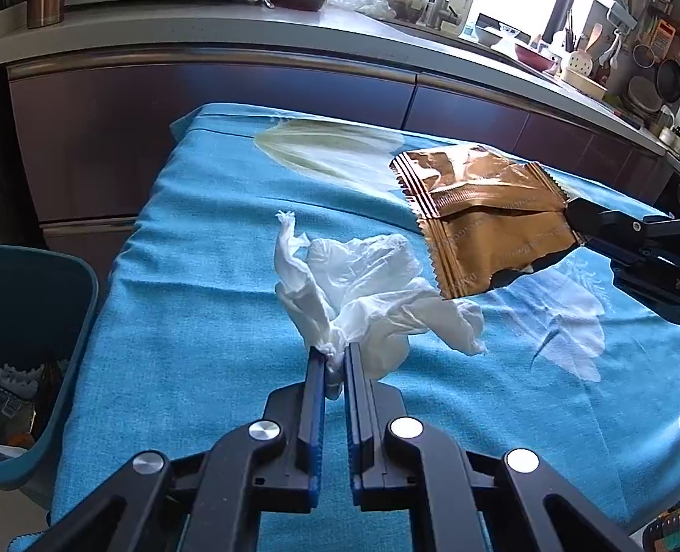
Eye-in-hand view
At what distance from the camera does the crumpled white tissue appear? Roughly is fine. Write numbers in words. Fourteen centimetres.
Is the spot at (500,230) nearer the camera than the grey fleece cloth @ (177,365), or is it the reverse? Not found.
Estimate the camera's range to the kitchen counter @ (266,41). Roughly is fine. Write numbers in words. Forty-nine centimetres.
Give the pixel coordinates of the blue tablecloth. (205,329)
